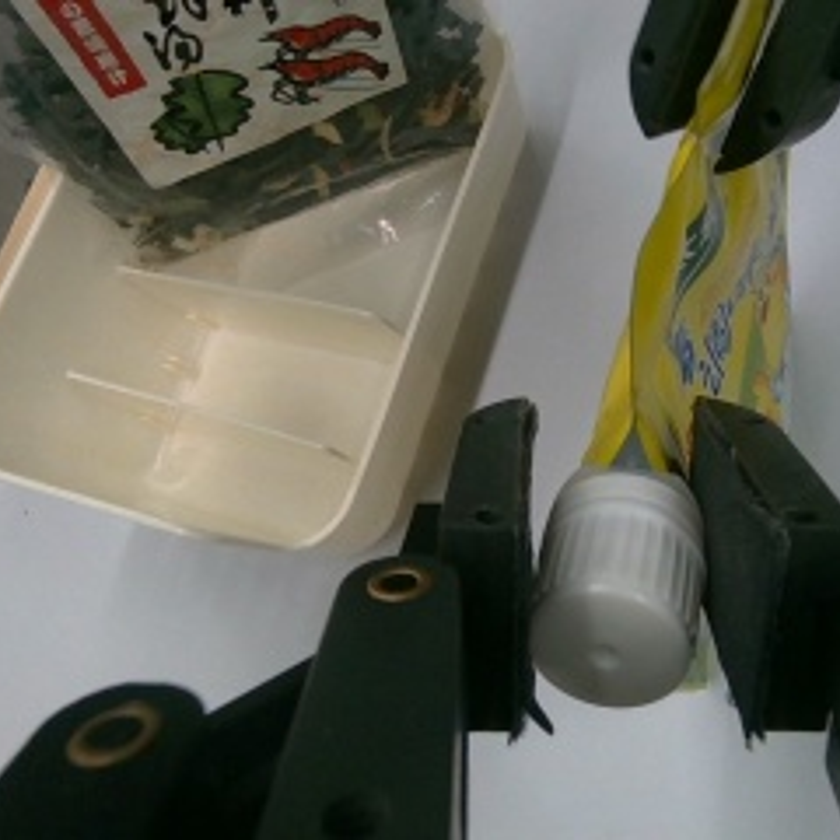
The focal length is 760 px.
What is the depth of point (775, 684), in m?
0.077
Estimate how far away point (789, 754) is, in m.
0.241
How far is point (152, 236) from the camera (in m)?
0.301
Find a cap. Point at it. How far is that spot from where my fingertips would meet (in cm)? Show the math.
Where the fingertips would meet: pixel (602, 463), depth ≈ 11.2 cm
Cap: pixel (617, 586), depth ≈ 8.1 cm
Forward = object depth − fingertip depth = 8.1 − 11.2 = -3.1 cm
Right of the fingertips ≈ -0.1 cm
Down from the fingertips ≈ 1.1 cm
Total distance = √(forward² + right² + down²) = √((-3.1)² + (-0.1)² + 1.1²) = 3.3 cm
